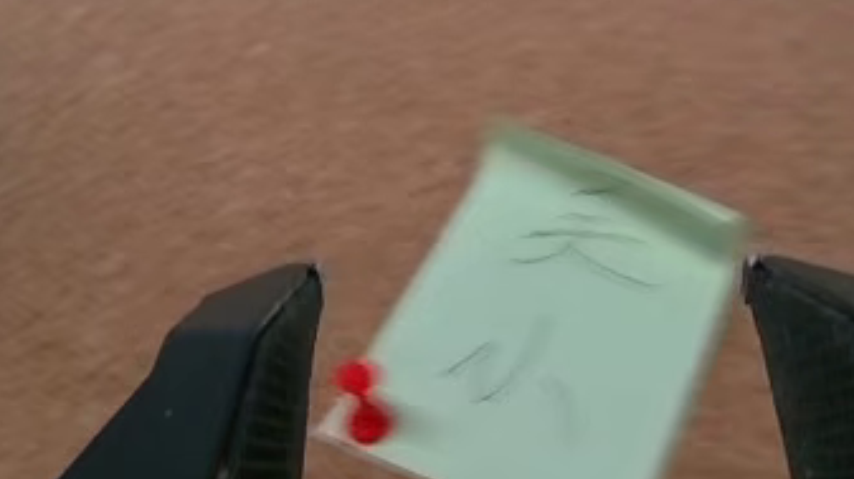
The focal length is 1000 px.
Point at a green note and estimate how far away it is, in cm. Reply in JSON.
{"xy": [551, 333], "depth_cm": 17.1}
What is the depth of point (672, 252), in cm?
18.4
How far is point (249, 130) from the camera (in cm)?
21.5
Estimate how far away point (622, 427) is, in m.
0.16
